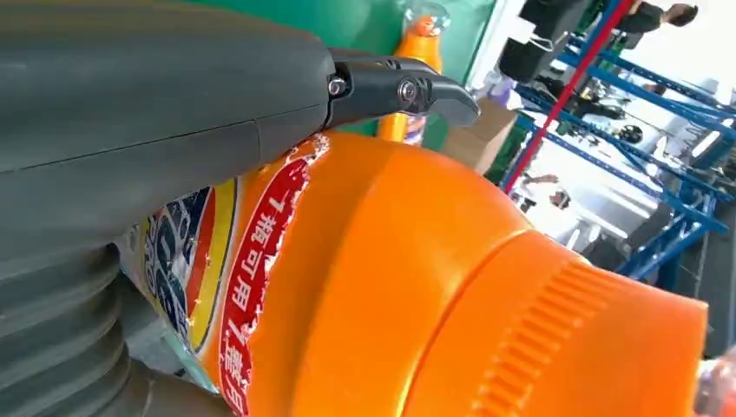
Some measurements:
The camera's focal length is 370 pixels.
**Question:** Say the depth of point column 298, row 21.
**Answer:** 355 millimetres.

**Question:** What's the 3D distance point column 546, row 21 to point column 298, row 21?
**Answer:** 674 millimetres.

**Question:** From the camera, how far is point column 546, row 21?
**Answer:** 802 millimetres.

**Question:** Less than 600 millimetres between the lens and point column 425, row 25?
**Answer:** Yes.

